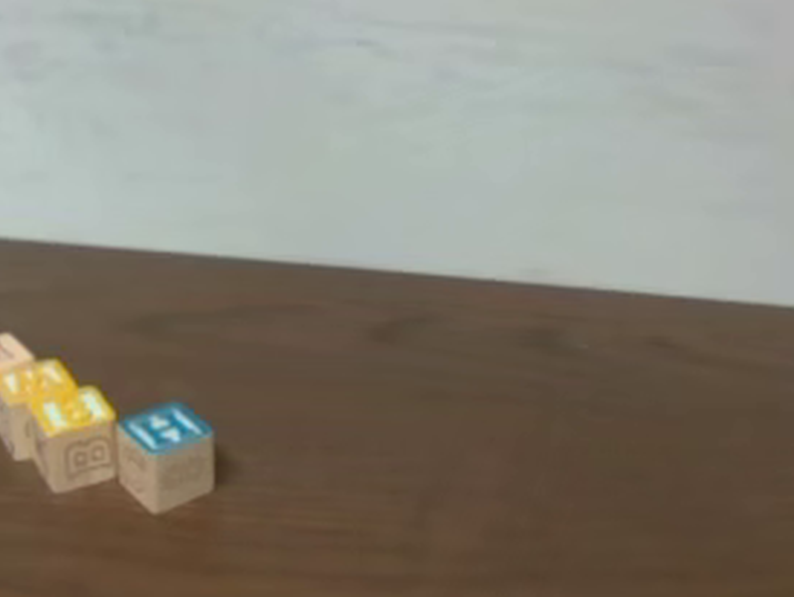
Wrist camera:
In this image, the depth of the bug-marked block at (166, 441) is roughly 377 mm.
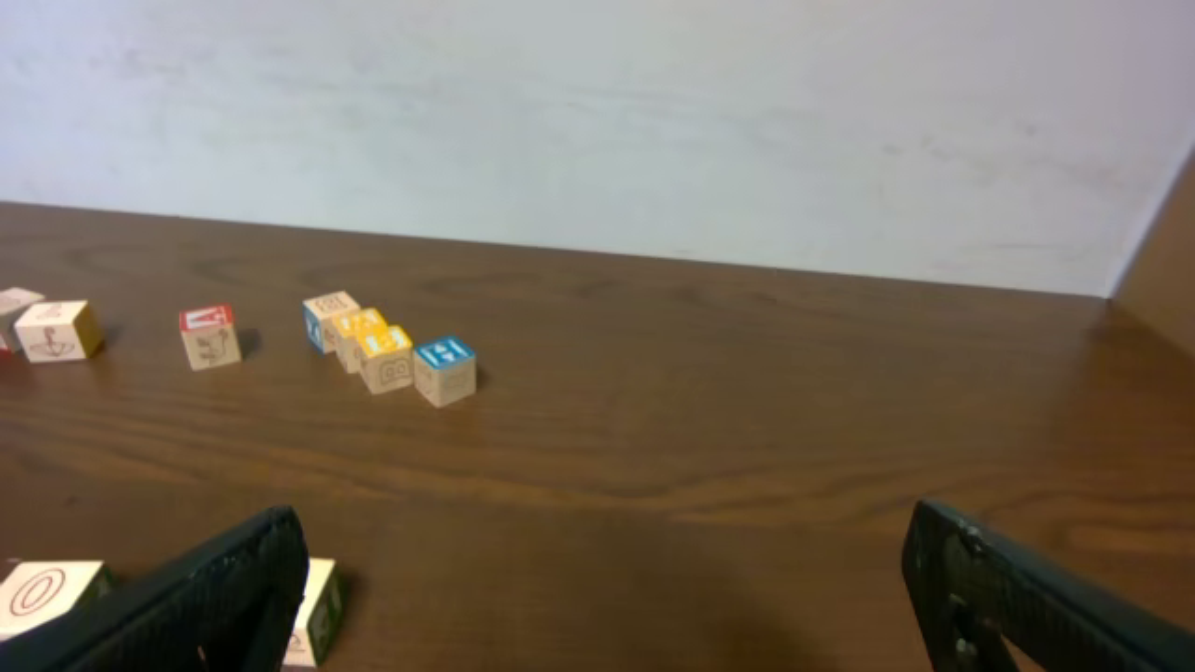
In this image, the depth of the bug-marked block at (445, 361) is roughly 377 mm.
